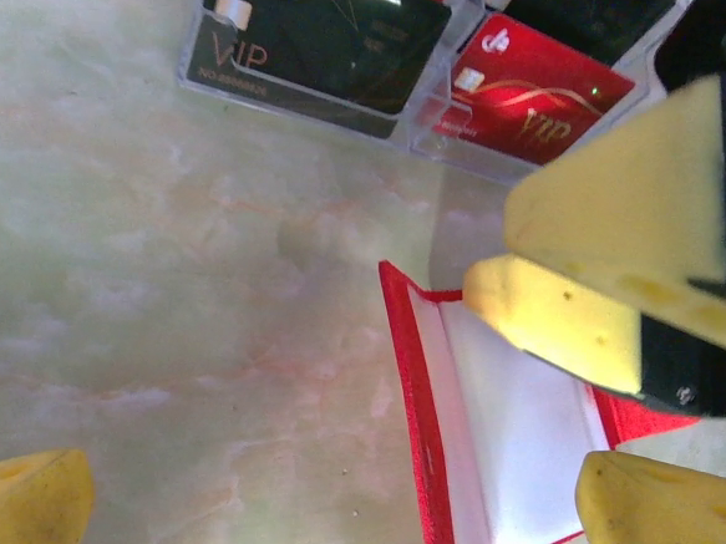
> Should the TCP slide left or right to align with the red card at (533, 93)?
Right!
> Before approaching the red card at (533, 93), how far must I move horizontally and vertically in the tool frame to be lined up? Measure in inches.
It's 3.4 inches to the right and 1.8 inches up in the gripper's frame.
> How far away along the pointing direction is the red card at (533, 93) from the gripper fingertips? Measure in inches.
6.3 inches in the pointing direction.
